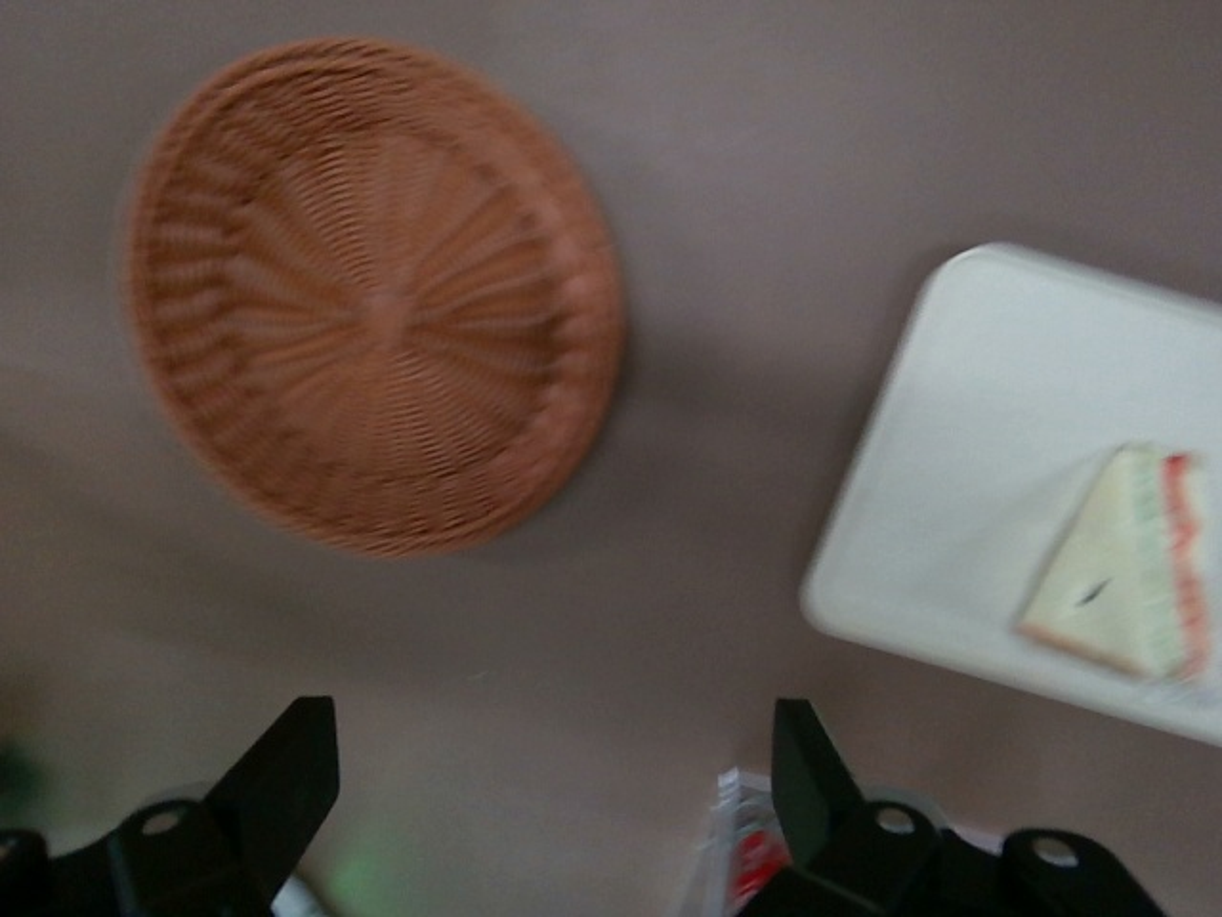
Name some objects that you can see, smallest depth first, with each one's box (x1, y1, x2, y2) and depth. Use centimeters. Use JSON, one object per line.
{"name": "white cutting board", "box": [802, 245, 1222, 745], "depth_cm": 44.9}
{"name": "brown wicker basket", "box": [128, 40, 622, 556], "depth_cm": 45.9}
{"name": "red and white package", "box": [703, 768, 790, 917], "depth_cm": 53.1}

